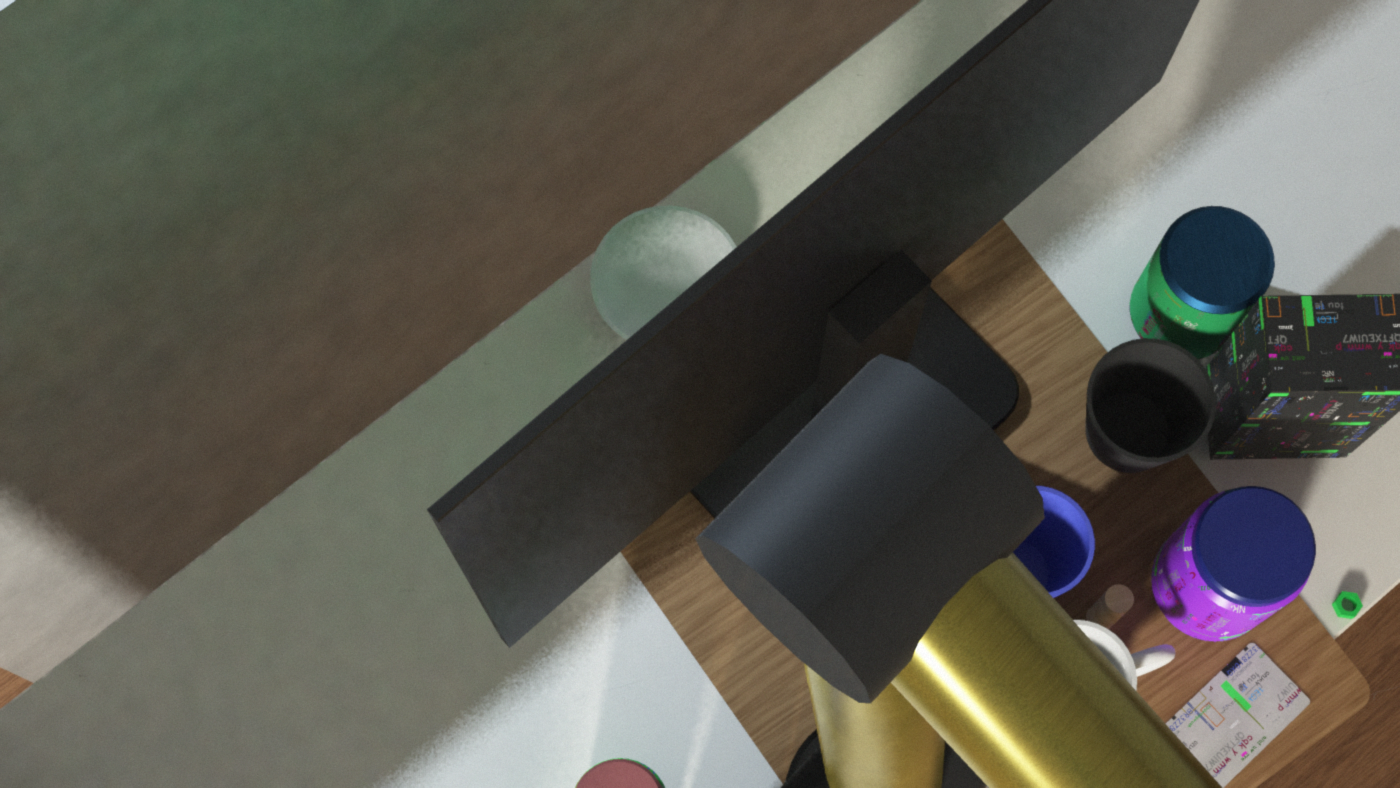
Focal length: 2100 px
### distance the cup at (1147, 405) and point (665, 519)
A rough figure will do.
0.3 m

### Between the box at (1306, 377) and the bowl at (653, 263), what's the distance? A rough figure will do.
0.5 m

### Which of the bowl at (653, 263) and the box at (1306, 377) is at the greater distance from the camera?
The bowl

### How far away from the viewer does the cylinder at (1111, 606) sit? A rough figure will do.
1.3 m

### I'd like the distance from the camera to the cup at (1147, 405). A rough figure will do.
1.4 m

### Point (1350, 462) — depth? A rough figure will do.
1.4 m

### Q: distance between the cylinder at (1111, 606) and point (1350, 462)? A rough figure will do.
0.2 m

